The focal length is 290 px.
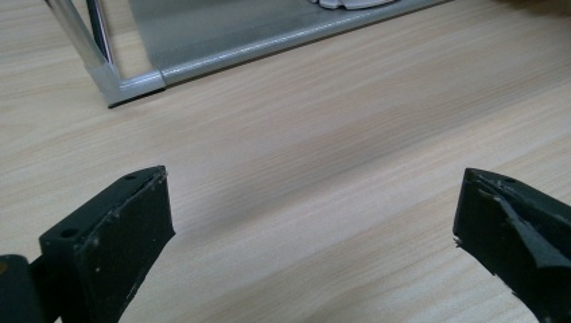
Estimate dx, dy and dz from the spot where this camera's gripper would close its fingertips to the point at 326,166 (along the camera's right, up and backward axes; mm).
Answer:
(12, 5, -44)

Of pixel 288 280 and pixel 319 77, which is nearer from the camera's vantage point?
pixel 288 280

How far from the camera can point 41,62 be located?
197 millimetres

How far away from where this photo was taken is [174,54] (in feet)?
0.64

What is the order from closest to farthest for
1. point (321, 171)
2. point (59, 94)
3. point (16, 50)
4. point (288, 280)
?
1. point (288, 280)
2. point (321, 171)
3. point (59, 94)
4. point (16, 50)

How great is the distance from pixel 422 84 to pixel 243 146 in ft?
0.41

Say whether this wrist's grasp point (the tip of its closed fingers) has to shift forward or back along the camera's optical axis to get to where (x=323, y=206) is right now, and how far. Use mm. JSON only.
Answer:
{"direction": "forward", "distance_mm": 32}

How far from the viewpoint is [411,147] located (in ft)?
0.54

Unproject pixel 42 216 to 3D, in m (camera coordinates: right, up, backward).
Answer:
(-0.118, -0.026, -0.141)

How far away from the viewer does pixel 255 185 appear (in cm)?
15.1

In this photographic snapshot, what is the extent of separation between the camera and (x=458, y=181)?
15.5 cm

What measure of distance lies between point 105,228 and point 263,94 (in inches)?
5.37

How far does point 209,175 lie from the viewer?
0.15 m

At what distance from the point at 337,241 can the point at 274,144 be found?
0.06m

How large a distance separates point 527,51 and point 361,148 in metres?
0.16

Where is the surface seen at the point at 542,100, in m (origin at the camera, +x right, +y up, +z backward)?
(0.164, 0.039, -0.186)

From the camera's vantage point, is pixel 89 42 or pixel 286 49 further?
pixel 286 49

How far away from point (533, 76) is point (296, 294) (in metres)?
0.21

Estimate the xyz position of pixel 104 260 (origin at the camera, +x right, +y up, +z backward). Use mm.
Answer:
(-38, -21, -62)

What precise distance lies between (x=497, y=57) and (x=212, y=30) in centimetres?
20.5

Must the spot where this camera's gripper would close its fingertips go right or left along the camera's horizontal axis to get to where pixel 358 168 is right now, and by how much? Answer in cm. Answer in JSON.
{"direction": "right", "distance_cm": 3.0}

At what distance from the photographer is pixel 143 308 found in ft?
0.40

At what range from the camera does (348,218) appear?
5.61 inches

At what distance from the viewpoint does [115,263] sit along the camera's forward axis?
6.5 cm

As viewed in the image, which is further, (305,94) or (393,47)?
(393,47)

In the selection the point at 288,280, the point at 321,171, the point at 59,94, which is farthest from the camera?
the point at 59,94

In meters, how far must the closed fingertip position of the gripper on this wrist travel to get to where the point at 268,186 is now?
0.04
